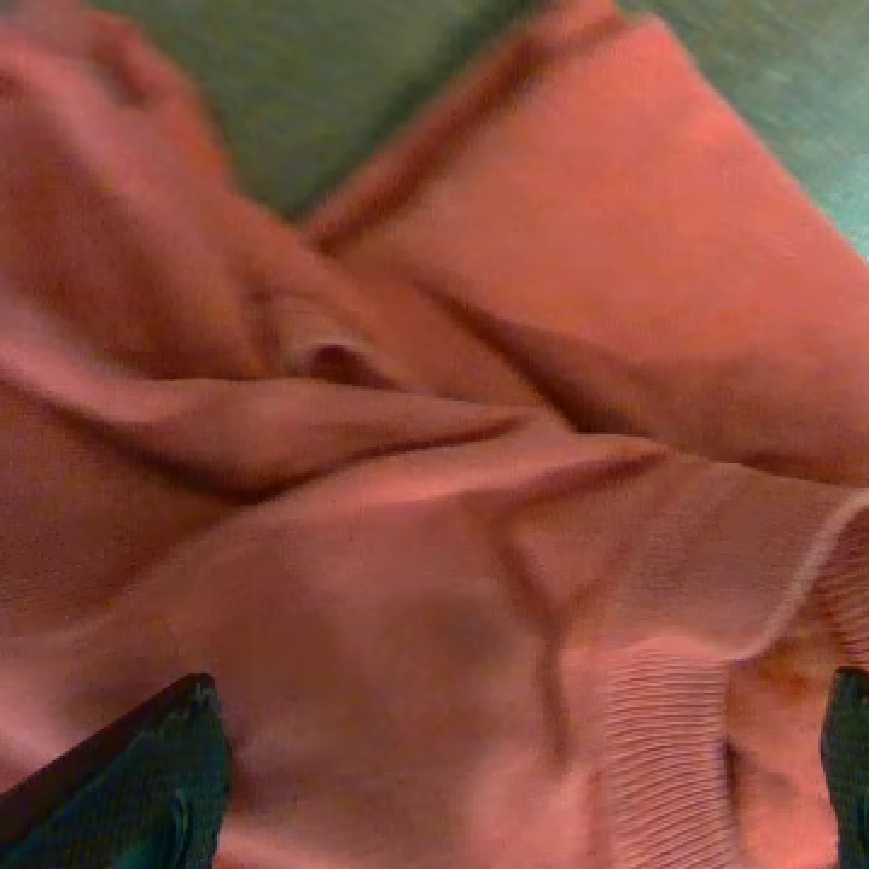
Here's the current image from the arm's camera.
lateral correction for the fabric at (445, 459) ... left
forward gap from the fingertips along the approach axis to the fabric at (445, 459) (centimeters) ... 4.3
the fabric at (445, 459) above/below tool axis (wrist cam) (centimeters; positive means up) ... +1.2
